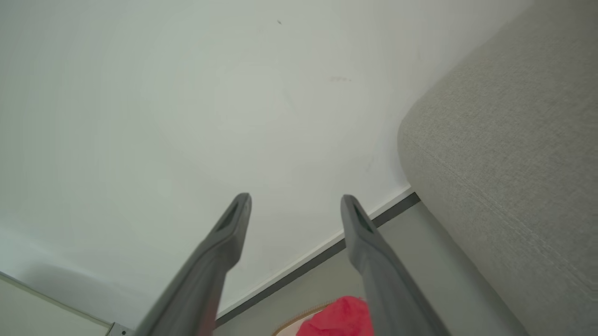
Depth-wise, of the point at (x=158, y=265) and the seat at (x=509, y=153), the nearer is the seat at (x=509, y=153).
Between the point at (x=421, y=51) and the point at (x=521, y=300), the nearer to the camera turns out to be the point at (x=521, y=300).
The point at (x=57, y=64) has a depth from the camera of 458 millimetres.
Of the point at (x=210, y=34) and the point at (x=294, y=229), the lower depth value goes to the point at (x=210, y=34).
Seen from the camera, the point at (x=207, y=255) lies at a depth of 75 millimetres.
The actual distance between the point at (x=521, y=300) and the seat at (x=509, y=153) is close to 142 millimetres.
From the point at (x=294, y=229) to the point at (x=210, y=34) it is 555 millimetres.
